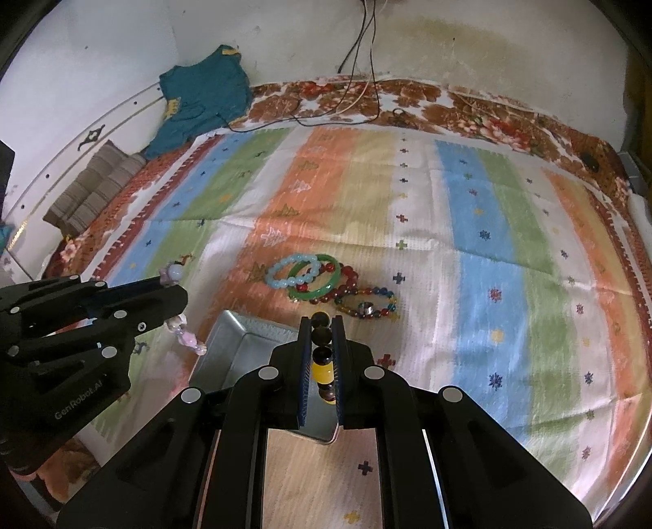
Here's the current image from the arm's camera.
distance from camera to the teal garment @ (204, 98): 72 cm
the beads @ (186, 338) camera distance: 14 cm
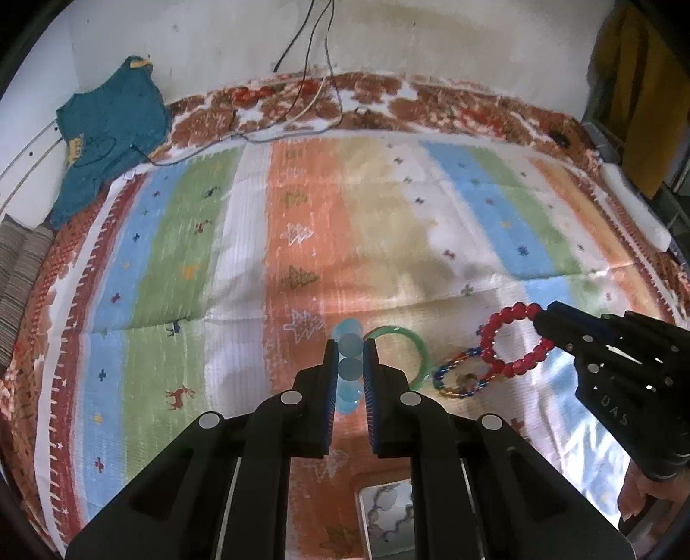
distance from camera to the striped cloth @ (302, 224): 35 cm
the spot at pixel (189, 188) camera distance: 39 cm
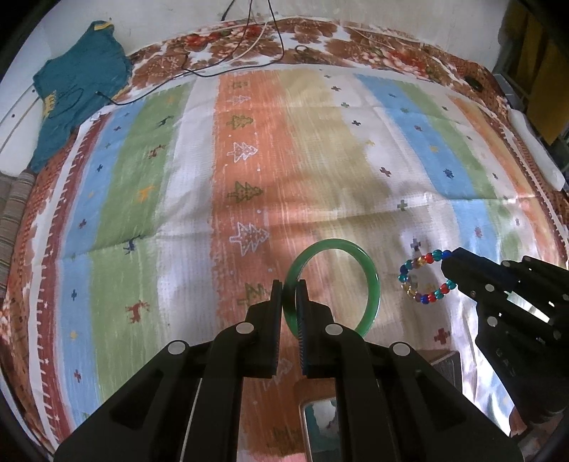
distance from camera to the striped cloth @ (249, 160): 28 cm
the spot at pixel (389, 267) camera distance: 22 cm
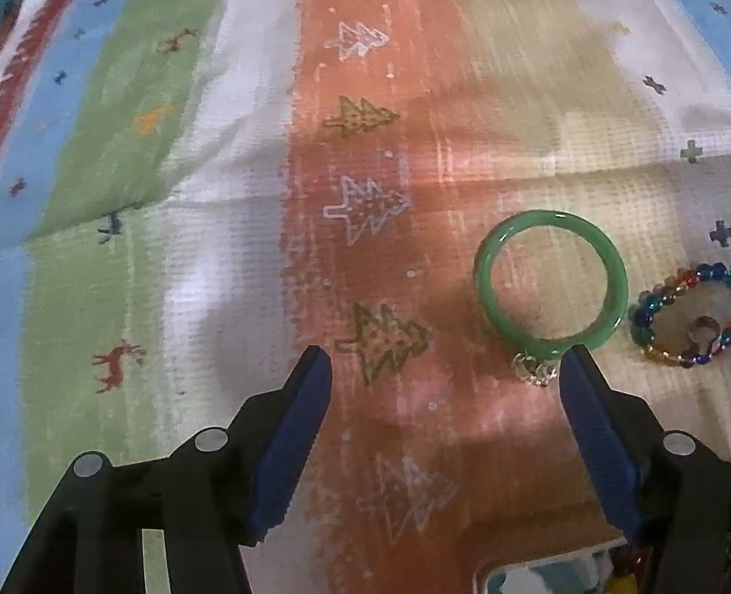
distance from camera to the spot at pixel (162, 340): 21 cm
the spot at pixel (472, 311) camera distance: 20 cm
